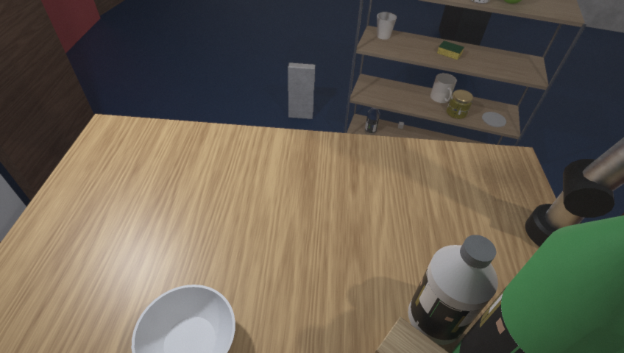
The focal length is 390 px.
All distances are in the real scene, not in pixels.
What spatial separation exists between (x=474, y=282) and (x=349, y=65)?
7.284 feet

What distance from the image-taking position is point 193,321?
0.470 m

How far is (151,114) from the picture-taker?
2.043 meters

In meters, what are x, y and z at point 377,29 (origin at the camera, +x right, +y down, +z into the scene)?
(0.277, -0.617, 1.637)

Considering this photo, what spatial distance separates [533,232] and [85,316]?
0.609m

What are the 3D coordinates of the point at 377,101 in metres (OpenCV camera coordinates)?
(0.295, -0.341, 1.762)

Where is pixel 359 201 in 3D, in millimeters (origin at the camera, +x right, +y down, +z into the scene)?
(75, 39, 614)

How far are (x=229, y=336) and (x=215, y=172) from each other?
0.940 feet

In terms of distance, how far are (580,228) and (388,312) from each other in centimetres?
27.2

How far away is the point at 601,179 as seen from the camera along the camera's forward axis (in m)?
0.471

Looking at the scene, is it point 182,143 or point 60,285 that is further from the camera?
point 182,143

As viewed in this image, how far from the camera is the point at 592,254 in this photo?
0.251 meters

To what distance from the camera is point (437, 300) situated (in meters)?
0.409

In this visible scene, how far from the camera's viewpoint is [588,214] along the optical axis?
49.8 cm

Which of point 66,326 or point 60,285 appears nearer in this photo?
point 66,326

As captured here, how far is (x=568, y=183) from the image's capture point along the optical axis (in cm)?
50.3

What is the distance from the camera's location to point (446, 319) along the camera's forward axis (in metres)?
0.419

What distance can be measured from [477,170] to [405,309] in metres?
0.302

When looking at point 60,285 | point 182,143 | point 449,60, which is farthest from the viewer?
point 449,60

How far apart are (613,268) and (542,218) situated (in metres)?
0.351

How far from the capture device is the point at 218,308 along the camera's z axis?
1.533 feet

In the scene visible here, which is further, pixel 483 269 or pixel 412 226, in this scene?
pixel 412 226

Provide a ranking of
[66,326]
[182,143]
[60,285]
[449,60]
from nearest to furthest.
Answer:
[66,326]
[60,285]
[182,143]
[449,60]
